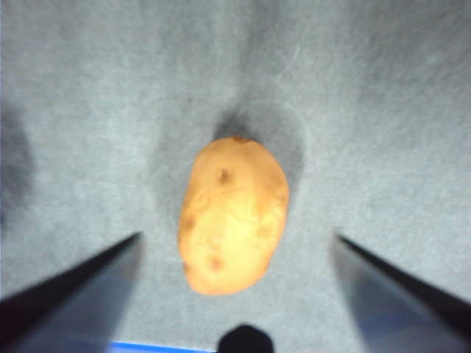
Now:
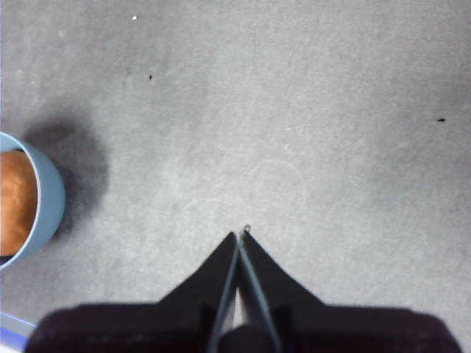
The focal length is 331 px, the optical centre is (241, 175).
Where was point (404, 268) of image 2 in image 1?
[425, 208]
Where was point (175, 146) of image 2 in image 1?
[117, 95]
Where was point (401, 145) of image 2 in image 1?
[431, 60]
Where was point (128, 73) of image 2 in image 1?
out of view
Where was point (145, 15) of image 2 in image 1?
out of view
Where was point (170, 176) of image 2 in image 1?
[122, 139]
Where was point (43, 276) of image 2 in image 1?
out of view
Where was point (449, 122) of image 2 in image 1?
out of view
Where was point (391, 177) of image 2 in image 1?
[417, 105]
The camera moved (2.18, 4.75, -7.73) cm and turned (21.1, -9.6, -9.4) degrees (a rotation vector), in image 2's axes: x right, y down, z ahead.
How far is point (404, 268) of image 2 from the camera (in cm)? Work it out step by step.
Match in image 1: (425, 208)
Lens distortion: small
Corrected for the turn = (425, 208) rotated by (-21.1, 9.6, 9.4) degrees = (519, 402)
Parallax in y = 402 - 268 = 134 px
Pixels from centre = 402 - 175 = 227 px
Depth = (focal length · move down - pixels from centre · move ahead) / parallax = (331 · 4.75 - 227 · (-7.73)) / 134 = (1572.25 - (-1754.71)) / 134 = 3326.96 / 134 = 24.8 cm
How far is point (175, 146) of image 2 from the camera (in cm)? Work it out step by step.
Match in image 1: (117, 95)
Lens distortion: small
Corrected for the turn = (117, 95) rotated by (-21.1, 9.6, 9.4) degrees = (184, 206)
Parallax in y = 206 - 146 = 60 px
Pixels from centre = 206 - 175 = 31 px
Depth = (focal length · move down - pixels from centre · move ahead) / parallax = (331 · 4.75 - 31 · (-7.73)) / 60 = (1572.25 - (-239.63)) / 60 = 1811.88 / 60 = 30.2 cm
